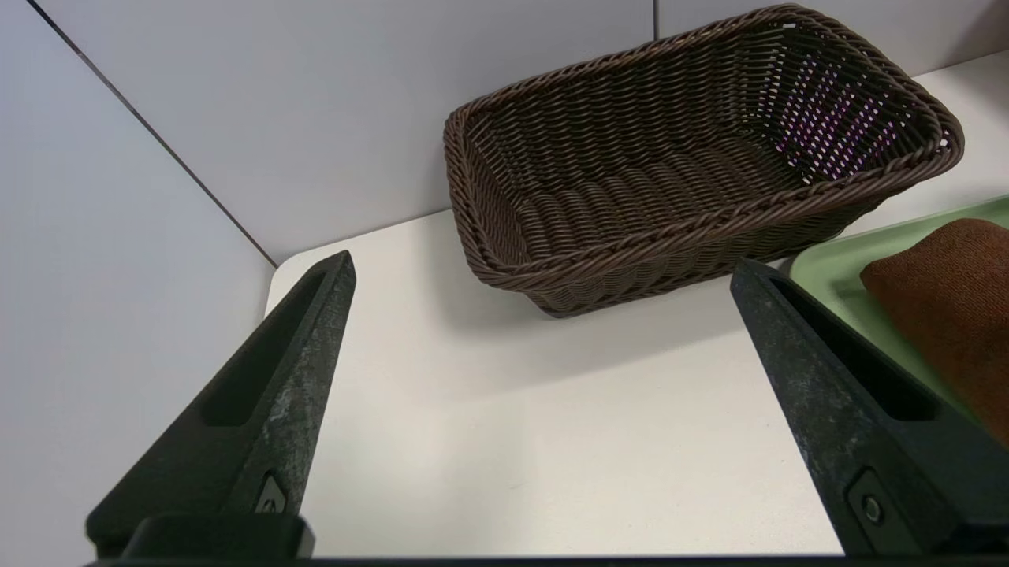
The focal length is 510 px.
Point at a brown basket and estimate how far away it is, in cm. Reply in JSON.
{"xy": [694, 157], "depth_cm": 44.5}
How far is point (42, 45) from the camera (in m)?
0.326
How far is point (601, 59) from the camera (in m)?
0.403
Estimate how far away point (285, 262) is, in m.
0.517
